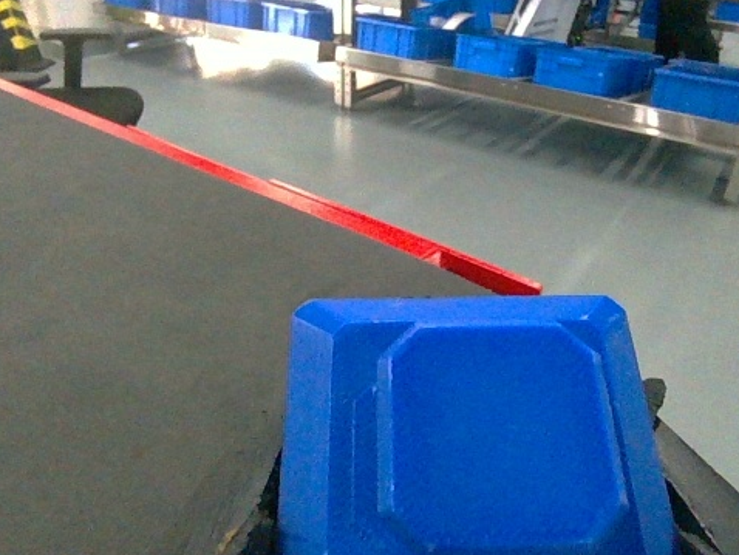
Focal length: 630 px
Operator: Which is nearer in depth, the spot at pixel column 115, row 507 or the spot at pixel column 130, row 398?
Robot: The spot at pixel column 115, row 507
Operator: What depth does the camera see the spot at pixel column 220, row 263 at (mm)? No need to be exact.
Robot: 545 millimeters
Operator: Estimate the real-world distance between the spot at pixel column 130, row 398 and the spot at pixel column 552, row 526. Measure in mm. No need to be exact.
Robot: 380 millimeters
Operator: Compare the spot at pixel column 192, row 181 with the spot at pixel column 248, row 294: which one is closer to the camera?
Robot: The spot at pixel column 248, row 294
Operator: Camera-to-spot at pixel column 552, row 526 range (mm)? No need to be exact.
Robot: 64 millimeters
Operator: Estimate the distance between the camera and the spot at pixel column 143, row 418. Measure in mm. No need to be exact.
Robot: 387 millimeters
